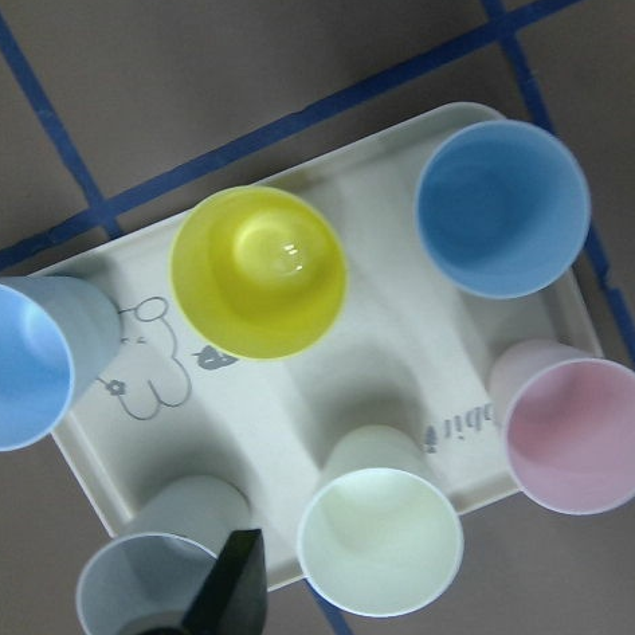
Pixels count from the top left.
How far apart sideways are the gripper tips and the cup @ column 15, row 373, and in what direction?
The left/right gap between the gripper fingers and the cup @ column 15, row 373 measures 19.6 centimeters to the left.
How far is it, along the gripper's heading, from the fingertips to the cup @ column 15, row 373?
The along-axis distance from the fingertips to the cup @ column 15, row 373 works out to 13.6 centimeters.
